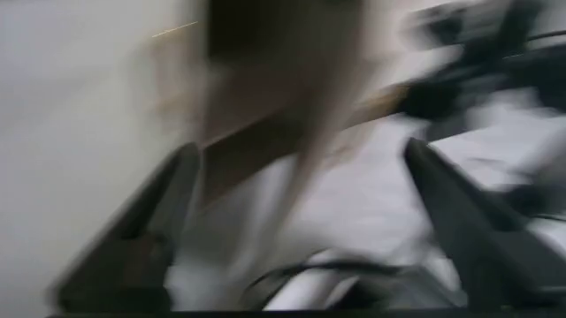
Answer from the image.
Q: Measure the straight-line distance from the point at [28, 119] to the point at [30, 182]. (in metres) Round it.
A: 0.09 m
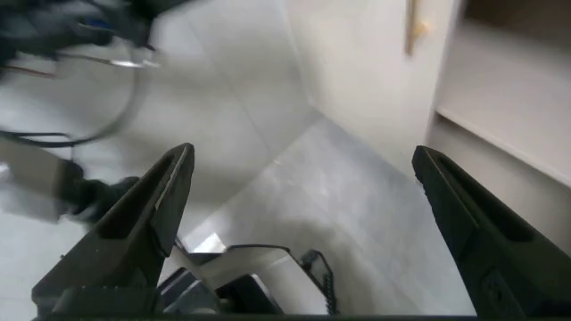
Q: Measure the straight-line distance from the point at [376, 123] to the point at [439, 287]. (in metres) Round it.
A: 0.46 m
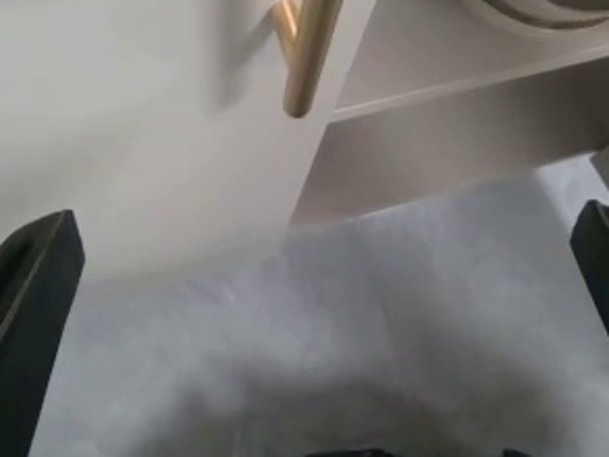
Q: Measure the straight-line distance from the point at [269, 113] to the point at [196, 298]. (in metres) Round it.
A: 0.50 m
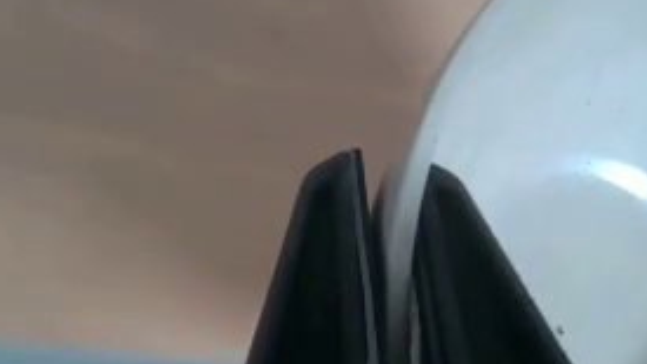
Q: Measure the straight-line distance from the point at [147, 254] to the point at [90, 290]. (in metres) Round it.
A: 0.02 m
